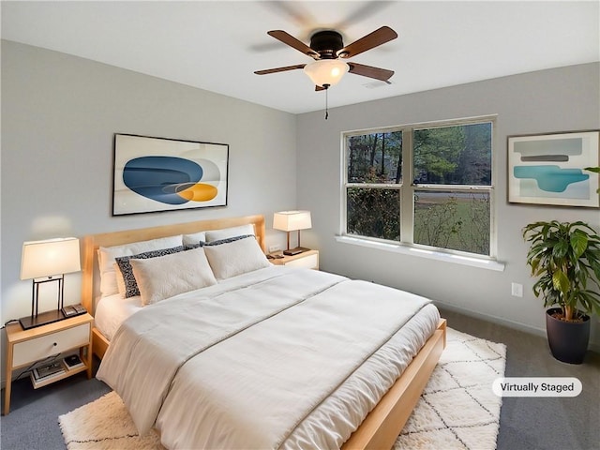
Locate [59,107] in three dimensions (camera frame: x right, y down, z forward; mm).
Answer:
(-1919, -939, 2527)

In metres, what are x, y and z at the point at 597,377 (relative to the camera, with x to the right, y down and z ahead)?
(2.27, 1.16, 2.41)

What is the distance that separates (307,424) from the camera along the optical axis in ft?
4.31

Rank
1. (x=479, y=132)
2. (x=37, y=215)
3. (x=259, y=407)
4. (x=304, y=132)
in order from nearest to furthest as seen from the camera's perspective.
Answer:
(x=259, y=407)
(x=37, y=215)
(x=479, y=132)
(x=304, y=132)

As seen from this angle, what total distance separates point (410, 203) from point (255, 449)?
3293 mm

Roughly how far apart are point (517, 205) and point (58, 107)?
4.13 meters

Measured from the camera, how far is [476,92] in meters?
3.21

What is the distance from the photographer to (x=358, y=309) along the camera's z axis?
7.61 feet

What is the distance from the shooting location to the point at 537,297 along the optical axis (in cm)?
298

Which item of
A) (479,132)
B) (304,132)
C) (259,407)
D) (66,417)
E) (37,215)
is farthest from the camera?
(304,132)

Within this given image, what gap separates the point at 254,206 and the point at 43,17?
267 cm

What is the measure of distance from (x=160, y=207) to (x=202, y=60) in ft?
4.76

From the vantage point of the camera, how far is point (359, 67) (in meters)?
2.12

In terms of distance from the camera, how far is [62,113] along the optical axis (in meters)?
2.54

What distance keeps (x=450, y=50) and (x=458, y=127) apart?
1223 millimetres

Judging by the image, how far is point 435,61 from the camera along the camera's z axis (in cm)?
266

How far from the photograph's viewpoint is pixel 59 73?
2.51m

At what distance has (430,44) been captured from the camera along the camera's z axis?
234 centimetres

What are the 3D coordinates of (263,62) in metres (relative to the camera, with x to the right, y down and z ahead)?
(-0.31, -1.39, 2.71)

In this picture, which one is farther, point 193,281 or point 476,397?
point 193,281

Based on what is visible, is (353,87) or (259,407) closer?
(259,407)

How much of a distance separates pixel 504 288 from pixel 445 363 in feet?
3.83

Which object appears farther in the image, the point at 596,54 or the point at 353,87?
the point at 353,87
